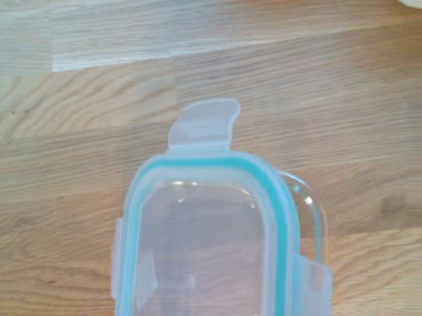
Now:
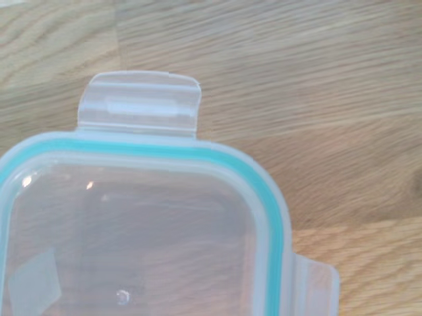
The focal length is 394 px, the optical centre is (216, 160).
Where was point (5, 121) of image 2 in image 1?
[90, 152]
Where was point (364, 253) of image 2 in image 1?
[347, 254]
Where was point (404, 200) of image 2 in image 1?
[375, 219]
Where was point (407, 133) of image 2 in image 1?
[378, 173]
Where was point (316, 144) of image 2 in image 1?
[316, 178]
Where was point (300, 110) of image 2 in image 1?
[305, 154]
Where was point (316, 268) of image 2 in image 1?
[314, 264]
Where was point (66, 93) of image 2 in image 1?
[137, 134]
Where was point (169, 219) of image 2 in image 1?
[211, 227]
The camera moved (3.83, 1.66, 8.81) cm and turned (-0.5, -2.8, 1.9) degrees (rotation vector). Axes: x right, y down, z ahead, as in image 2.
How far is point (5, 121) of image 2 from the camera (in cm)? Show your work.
Same point in image 1: (90, 152)
Lens distortion: small
Corrected for the turn = (90, 152) rotated by (0.5, 2.8, -1.9) degrees = (111, 153)
Disparity in x = 111 - 5 = 106 px
Pixels from centre = 111 - 216 = -105 px
Depth = (focal length * move right - pixels from centre * move ahead) / disparity = (394 * 3.83 - (-105) * 8.81) / 106 = (1509.02 - (-925.05)) / 106 = 2434.07 / 106 = 23.0 cm
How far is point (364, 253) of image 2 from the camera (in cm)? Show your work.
Same point in image 1: (347, 254)
Lens distortion: small
Corrected for the turn = (347, 254) rotated by (0.5, 2.8, -1.9) degrees = (372, 247)
Disparity in x = 372 - 364 = 8 px, too small to triangulate
Depth by eye: about 20.2 cm
